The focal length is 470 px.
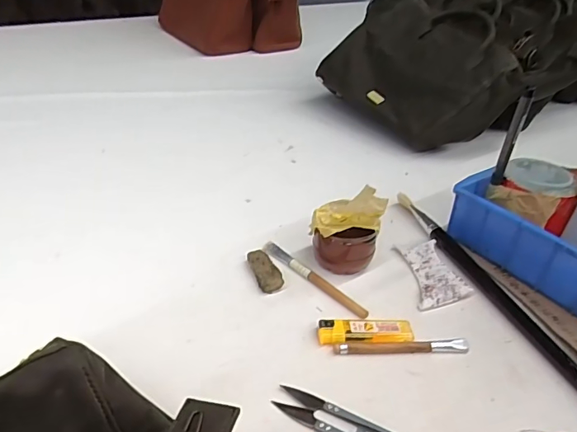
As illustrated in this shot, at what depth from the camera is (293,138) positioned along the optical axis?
696 mm

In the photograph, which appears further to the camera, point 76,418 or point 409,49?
point 409,49

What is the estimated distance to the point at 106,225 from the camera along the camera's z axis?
0.50 meters

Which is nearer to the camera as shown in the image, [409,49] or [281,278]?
[281,278]

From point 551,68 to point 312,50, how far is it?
49.7cm

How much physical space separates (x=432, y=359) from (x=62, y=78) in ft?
2.58

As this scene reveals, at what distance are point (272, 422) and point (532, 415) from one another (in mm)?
192

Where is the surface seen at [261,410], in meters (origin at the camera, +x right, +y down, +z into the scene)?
(-0.019, 0.139, 0.334)

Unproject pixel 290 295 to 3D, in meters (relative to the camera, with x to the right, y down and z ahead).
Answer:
(0.002, 0.073, 0.429)

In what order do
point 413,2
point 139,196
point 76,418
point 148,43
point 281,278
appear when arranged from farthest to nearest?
point 148,43 > point 413,2 > point 139,196 > point 281,278 > point 76,418

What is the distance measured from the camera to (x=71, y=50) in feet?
3.08

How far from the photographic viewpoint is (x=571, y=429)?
0.33 metres

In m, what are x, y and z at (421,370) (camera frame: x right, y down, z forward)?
(0.105, 0.122, 0.370)

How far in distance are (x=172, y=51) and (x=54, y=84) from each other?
273mm

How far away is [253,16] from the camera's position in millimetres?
981

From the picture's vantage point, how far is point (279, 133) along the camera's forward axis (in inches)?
28.15

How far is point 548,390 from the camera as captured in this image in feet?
1.19

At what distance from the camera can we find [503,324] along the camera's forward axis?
0.42 m

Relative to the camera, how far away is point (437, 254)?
1.571 feet

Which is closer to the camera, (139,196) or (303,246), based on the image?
(303,246)

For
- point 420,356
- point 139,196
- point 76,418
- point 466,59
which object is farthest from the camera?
point 466,59

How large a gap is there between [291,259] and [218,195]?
14.9 cm

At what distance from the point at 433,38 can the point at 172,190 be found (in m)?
0.48
